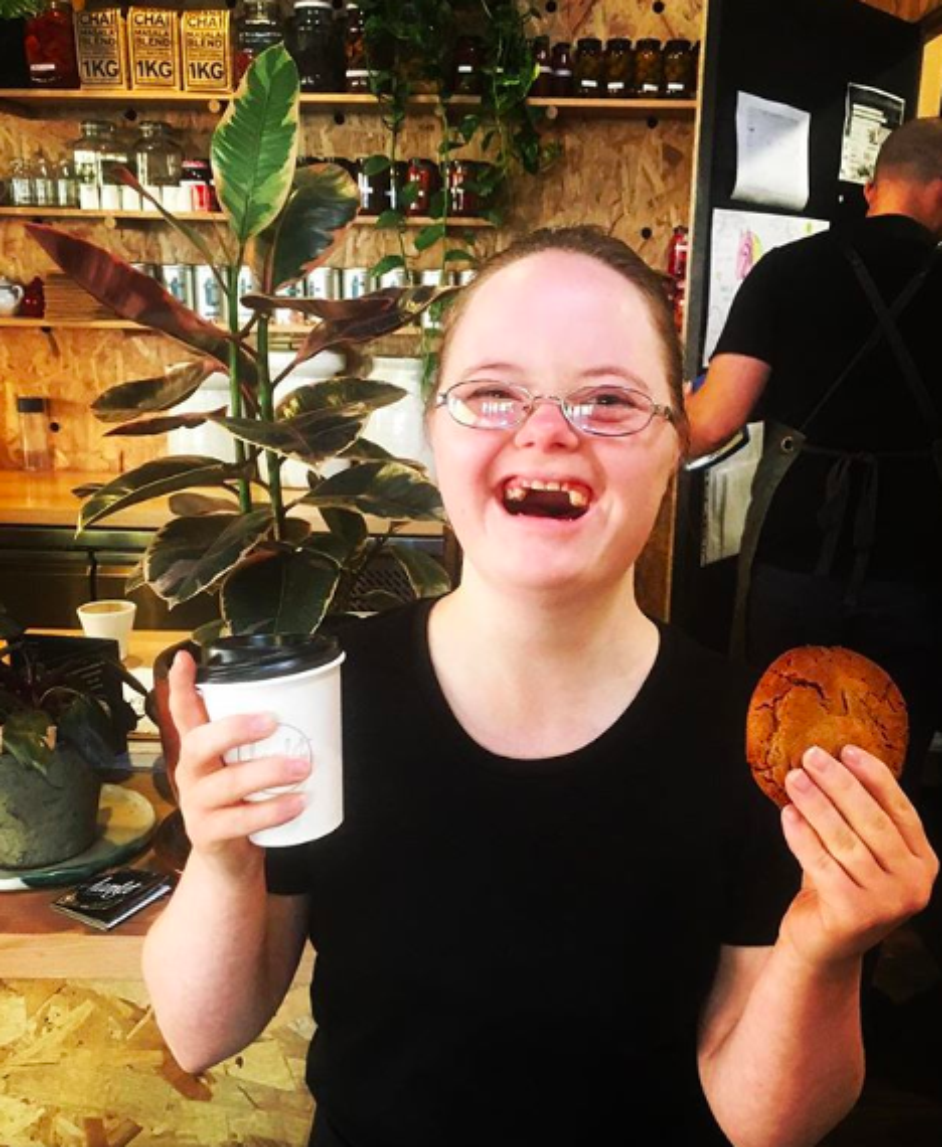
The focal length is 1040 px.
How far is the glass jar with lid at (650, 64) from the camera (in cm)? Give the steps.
Edges: (648, 38), (648, 97)
Actual size ≈ 21.3 cm
Apparent size = 97 − 38 = 59 px
Depth = focal length × actual size ÷ apparent size = 1040 × 21.3 ÷ 59 = 375.5 cm
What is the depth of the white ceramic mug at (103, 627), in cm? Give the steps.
Edges: (122, 599), (122, 661)
Actual size ≈ 10.6 cm
Apparent size = 661 − 599 = 62 px
Depth = focal length × actual size ÷ apparent size = 1040 × 10.6 ÷ 62 = 177.8 cm
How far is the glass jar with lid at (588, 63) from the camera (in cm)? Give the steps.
Edges: (590, 37), (588, 97)
Actual size ≈ 21.6 cm
Apparent size = √((590 − 588)² + (97 − 37)²) = 60 px
Depth = focal length × actual size ÷ apparent size = 1040 × 21.6 ÷ 60 = 374.4 cm
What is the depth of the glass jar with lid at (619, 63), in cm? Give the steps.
Edges: (619, 37), (618, 97)
Actual size ≈ 21.5 cm
Apparent size = √((619 − 618)² + (97 − 37)²) = 60 px
Depth = focal length × actual size ÷ apparent size = 1040 × 21.5 ÷ 60 = 372.7 cm
